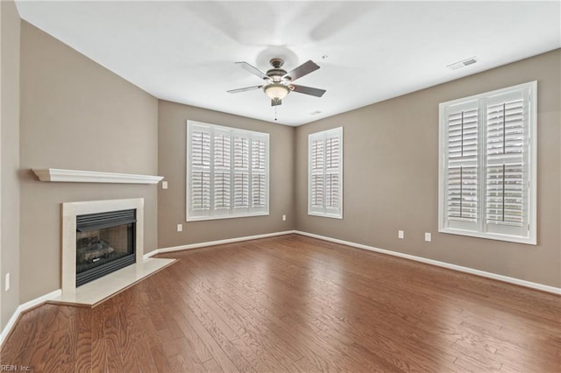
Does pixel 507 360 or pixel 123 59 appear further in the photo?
pixel 123 59

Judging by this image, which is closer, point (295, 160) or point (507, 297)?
point (507, 297)

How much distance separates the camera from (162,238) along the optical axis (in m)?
4.62

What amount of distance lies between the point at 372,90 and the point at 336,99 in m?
0.65

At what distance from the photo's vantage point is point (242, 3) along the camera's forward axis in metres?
2.20

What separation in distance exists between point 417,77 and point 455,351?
133 inches

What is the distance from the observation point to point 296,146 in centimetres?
659

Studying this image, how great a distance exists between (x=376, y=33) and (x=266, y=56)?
4.01 feet

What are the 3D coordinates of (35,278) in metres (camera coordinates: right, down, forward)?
(-2.45, 0.92, 2.57)

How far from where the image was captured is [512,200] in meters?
3.19

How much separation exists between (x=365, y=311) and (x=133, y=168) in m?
3.71

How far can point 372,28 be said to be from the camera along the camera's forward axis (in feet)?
8.34

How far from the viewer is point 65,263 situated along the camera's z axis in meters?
2.82

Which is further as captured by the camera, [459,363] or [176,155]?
[176,155]

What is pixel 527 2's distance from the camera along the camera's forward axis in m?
2.20

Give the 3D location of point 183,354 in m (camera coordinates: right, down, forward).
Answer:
(-0.70, 1.21, 1.85)

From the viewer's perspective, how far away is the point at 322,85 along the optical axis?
12.9 feet

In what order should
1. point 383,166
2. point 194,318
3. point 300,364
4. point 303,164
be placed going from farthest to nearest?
point 303,164
point 383,166
point 194,318
point 300,364

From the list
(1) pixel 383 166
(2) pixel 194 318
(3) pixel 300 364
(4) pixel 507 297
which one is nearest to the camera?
(3) pixel 300 364

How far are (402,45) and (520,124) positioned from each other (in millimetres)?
1803

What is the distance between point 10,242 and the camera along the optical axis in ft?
7.29

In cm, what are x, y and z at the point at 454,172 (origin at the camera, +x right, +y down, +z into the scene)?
(253, -21, 373)

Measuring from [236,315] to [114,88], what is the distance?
3.36m
